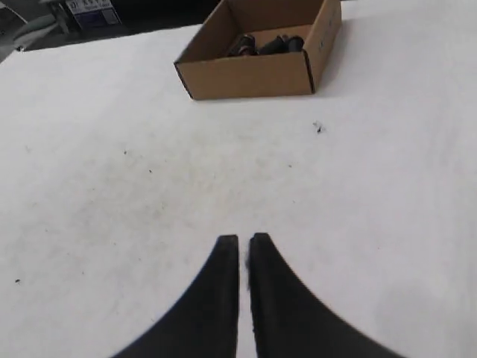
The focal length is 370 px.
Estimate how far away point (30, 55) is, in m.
0.74
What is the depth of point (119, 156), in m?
0.40
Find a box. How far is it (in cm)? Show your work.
Pixel: (211, 74)
Edges: (185, 49), (331, 49)
Span in pixels = 331 - 185 = 146 px
True span: about 16.5 cm
Depth = focal length * true span / span in pixels = 370 * 16.5 / 146 = 41.8 cm
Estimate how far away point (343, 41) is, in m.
0.43
